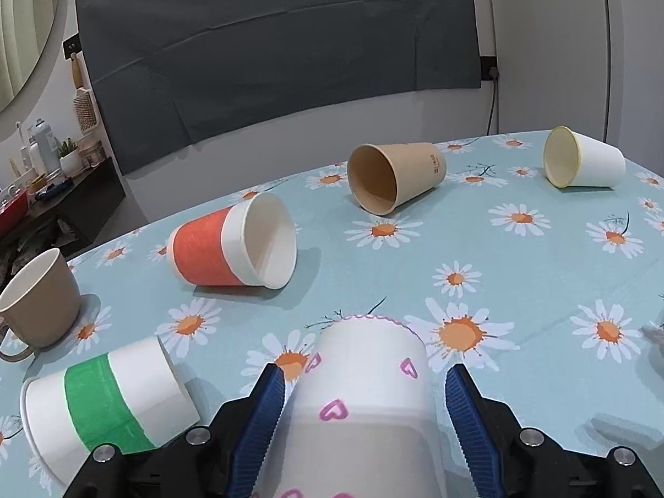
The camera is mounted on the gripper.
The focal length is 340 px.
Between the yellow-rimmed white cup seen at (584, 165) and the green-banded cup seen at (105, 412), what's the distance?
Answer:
0.44 meters
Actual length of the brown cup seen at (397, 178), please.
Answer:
0.10 meters
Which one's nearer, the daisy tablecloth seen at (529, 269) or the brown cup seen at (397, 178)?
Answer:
the daisy tablecloth
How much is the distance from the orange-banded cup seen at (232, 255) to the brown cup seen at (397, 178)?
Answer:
0.15 meters
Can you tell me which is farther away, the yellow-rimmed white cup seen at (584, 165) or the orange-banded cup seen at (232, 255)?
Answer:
the yellow-rimmed white cup
